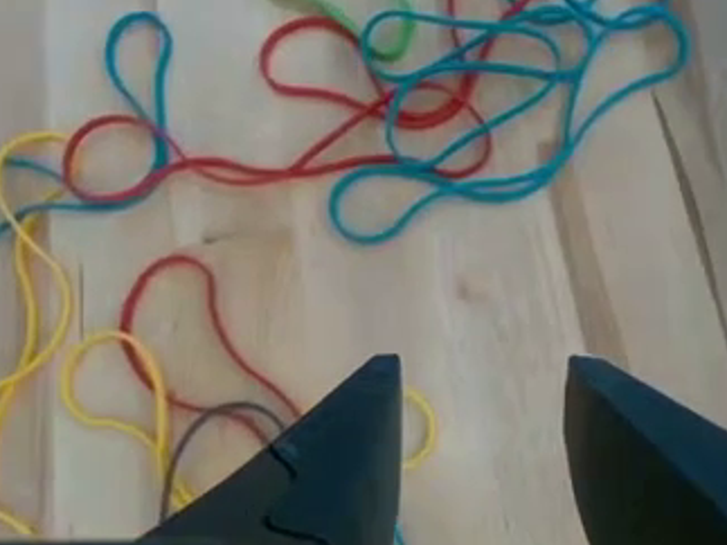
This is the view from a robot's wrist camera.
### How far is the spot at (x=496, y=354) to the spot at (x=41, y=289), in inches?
6.3

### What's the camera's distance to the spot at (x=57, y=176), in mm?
278

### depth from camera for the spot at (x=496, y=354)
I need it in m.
0.233

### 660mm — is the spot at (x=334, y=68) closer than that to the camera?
yes

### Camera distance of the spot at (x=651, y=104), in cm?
24.8

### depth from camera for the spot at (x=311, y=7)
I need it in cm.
28.2

